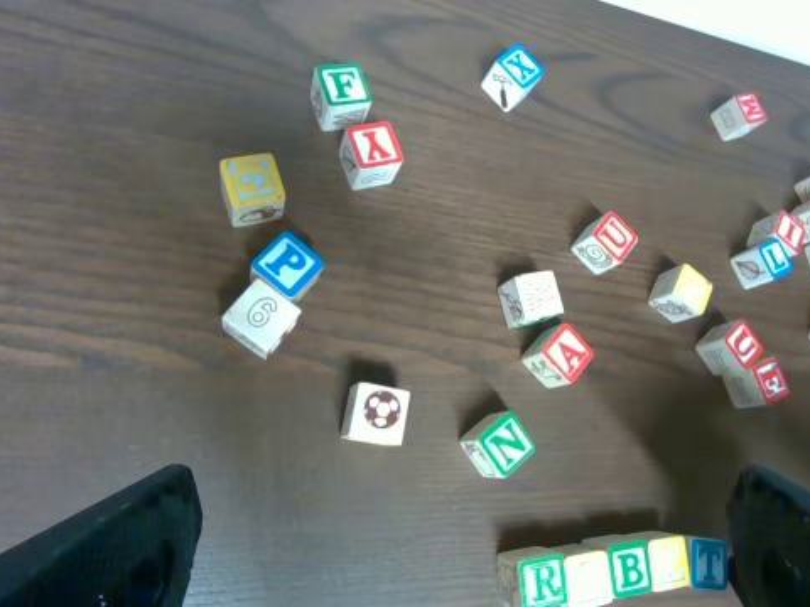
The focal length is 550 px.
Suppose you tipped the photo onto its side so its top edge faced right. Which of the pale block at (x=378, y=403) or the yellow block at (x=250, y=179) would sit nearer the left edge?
The pale block.
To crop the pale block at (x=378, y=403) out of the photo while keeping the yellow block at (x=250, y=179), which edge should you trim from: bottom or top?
Bottom.
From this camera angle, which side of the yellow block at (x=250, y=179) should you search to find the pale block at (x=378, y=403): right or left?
Right.
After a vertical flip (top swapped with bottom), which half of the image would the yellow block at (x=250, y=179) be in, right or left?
Left.
